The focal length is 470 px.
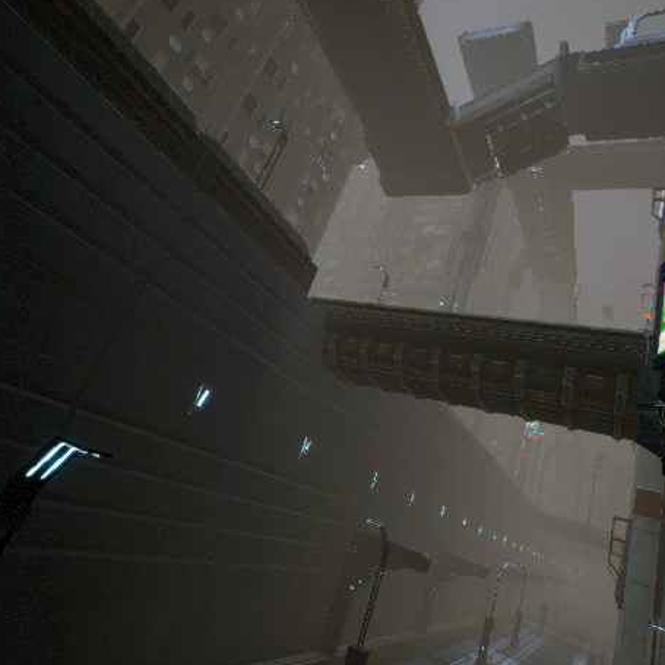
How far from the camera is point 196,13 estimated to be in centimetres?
2300

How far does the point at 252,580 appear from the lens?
636 inches

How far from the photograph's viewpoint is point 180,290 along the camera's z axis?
12.4 meters

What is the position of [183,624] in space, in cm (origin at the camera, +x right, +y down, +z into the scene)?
(-420, 838, 1425)

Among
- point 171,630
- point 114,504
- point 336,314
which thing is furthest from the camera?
point 336,314

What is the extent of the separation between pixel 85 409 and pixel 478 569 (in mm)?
26477

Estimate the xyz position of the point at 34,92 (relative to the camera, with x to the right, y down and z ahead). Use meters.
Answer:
(-5.52, -4.51, 9.26)

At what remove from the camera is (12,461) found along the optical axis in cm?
986

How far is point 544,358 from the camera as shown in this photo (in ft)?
43.0

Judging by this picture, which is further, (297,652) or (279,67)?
(279,67)

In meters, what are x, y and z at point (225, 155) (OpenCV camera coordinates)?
(-3.09, -5.25, 14.08)

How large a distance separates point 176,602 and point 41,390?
7.42 m

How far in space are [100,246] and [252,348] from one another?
543 centimetres

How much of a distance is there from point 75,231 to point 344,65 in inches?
767

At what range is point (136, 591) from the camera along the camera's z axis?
41.3 ft

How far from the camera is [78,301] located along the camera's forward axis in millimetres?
10641

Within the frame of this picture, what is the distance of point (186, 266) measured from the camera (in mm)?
12523

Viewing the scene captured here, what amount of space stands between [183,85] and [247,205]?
47.0 feet

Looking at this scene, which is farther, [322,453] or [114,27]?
[322,453]

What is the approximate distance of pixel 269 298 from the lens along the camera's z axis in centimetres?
1510

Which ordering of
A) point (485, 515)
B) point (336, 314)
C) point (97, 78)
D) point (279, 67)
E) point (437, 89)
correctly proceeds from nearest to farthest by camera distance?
point (97, 78), point (336, 314), point (437, 89), point (279, 67), point (485, 515)

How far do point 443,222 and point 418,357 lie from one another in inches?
2204

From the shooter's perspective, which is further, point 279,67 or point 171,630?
point 279,67
